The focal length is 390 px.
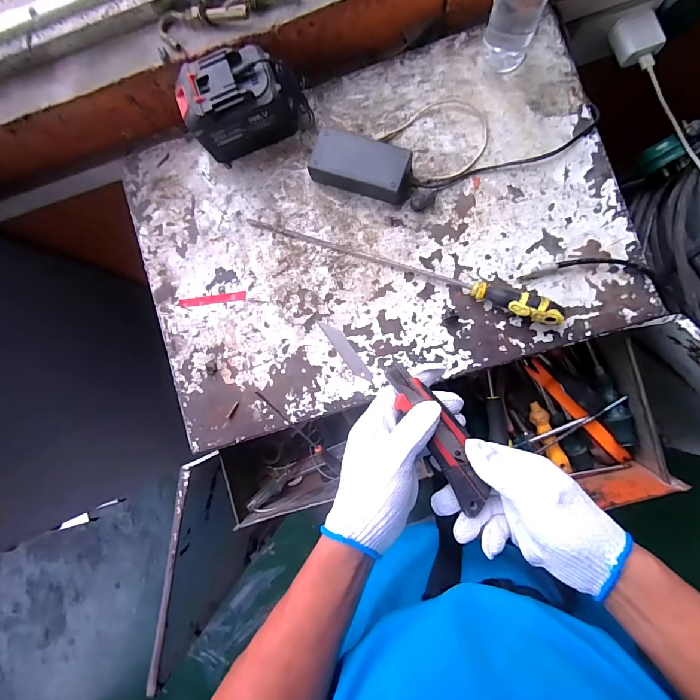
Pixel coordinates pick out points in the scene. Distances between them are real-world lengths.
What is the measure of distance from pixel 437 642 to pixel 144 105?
0.65 metres

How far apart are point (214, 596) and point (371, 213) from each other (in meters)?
0.69

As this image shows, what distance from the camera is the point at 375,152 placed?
45.0 centimetres

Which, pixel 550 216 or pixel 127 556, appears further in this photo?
pixel 127 556

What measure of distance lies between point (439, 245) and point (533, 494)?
0.962 feet

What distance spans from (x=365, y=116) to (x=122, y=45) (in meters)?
0.29

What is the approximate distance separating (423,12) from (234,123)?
0.26 meters

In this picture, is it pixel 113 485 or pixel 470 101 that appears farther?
pixel 113 485

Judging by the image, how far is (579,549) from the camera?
0.947 ft

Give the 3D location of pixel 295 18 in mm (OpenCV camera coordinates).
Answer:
(-61, -367, 427)

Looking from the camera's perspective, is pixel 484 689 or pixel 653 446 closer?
pixel 484 689

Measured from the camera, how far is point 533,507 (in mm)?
301

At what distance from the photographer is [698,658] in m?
0.27

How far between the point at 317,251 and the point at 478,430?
328 mm

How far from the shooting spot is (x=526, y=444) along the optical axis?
0.54 metres

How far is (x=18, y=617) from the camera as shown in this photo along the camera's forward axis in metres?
1.40

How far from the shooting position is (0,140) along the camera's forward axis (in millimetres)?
468

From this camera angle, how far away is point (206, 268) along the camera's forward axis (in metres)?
0.50

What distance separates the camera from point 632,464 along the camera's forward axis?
54.4 centimetres

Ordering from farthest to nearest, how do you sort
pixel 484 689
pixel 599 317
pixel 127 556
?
pixel 127 556
pixel 599 317
pixel 484 689

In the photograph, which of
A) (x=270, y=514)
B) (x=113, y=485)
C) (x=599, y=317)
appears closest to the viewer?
(x=599, y=317)

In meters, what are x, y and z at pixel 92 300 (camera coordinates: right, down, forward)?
(-0.551, -0.106, 0.827)

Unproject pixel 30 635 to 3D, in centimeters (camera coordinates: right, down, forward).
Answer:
(-115.1, 103.0, 139.4)
